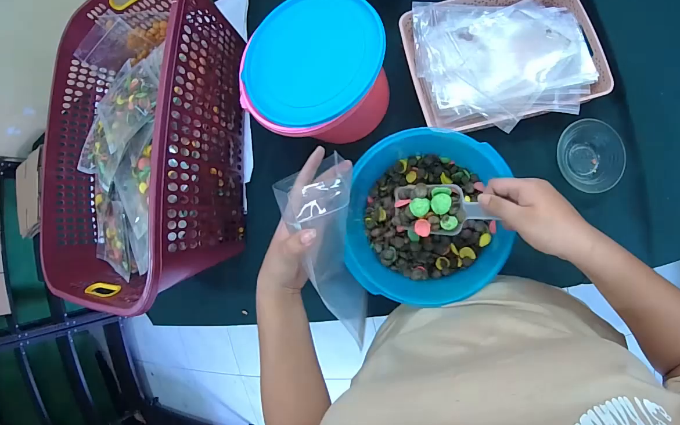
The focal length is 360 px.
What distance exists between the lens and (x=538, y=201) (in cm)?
29.9

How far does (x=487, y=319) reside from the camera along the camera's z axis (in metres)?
0.330

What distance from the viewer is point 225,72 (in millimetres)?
594

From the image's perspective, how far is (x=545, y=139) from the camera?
517 millimetres

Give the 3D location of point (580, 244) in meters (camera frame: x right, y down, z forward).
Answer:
(0.215, 0.031, 0.269)

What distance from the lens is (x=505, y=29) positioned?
496mm

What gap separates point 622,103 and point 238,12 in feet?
2.732

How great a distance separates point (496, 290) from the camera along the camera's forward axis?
0.386 meters

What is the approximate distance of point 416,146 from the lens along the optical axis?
1.736 feet

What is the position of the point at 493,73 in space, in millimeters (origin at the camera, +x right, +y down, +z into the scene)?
(234, -224, 496)

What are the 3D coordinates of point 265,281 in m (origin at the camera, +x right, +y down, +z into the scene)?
(-0.085, 0.076, 0.391)

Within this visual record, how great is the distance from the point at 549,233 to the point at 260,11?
2.429 ft

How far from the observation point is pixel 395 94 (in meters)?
0.653

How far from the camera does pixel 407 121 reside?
2.152 ft
